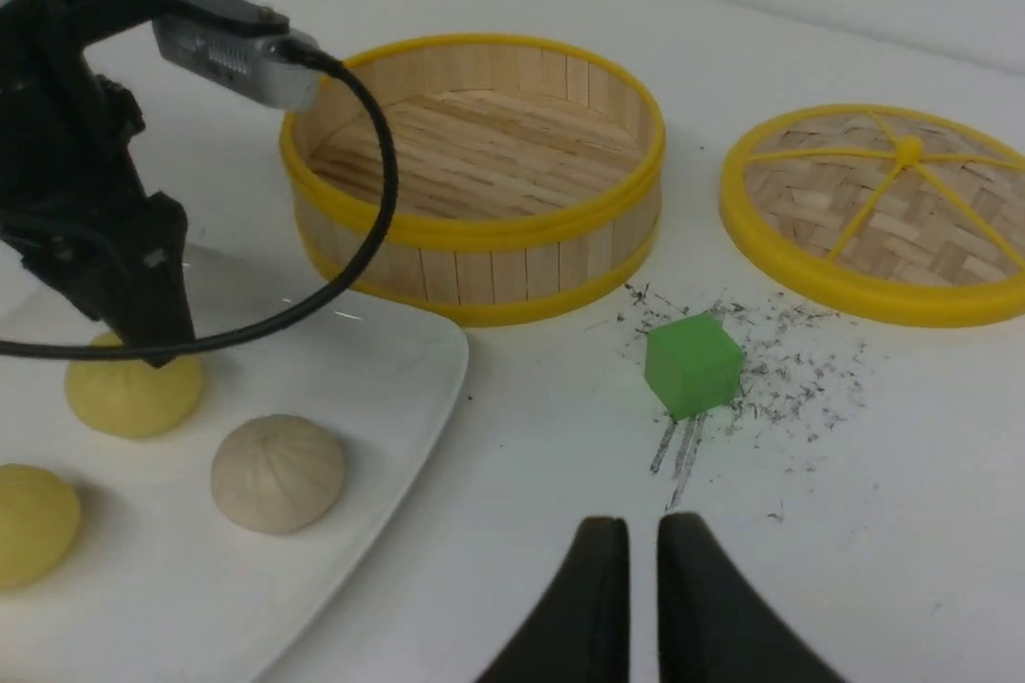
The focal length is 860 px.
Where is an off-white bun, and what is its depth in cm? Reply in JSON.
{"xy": [280, 463], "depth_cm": 34.6}
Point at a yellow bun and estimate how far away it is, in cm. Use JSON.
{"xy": [133, 399], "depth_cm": 38.0}
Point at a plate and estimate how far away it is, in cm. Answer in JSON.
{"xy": [179, 599], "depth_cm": 34.2}
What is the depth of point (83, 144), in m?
0.29
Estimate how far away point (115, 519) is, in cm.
36.8
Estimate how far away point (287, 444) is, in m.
0.35
